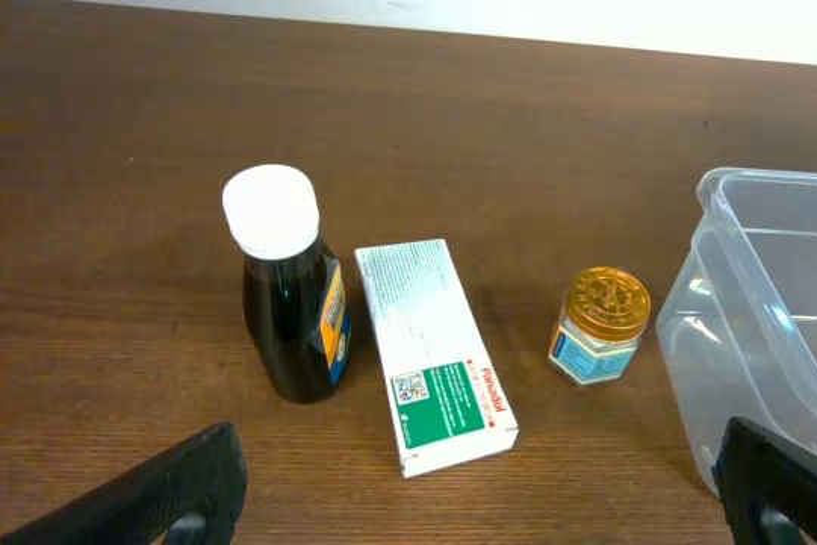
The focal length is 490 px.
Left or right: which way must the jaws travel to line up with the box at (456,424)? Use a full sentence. To bring the tool in line with the box at (456,424), nudge it left.
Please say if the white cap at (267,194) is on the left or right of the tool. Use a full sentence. To grasp the white cap at (267,194), the jaws have to slide left.
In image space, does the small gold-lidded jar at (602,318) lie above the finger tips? Yes.
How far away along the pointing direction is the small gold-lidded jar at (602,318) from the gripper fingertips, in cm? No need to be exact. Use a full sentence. Moving straight along its axis, the tool tip reaches the level of the small gold-lidded jar at (602,318) after 12 centimeters.
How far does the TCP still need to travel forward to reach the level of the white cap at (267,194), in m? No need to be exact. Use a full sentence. Ignoring sideways offset, the white cap at (267,194) is ahead of the fingertips along the gripper's axis by 0.09 meters.
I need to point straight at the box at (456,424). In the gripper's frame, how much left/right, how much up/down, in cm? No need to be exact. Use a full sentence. Move the gripper 1 centimeter to the left and 8 centimeters down.
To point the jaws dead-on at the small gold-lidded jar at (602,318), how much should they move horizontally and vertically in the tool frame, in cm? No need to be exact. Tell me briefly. Move 6 centimeters to the right and 5 centimeters down.
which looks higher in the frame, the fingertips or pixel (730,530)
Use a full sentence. The fingertips are higher in the frame.
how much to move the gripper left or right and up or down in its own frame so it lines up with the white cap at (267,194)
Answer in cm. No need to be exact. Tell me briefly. Move 8 centimeters to the left and 2 centimeters up.
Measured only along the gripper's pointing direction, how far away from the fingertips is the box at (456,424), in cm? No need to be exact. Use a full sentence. Projected onto the approach axis, the distance from the fingertips to the box at (456,424) comes to 9 centimeters.
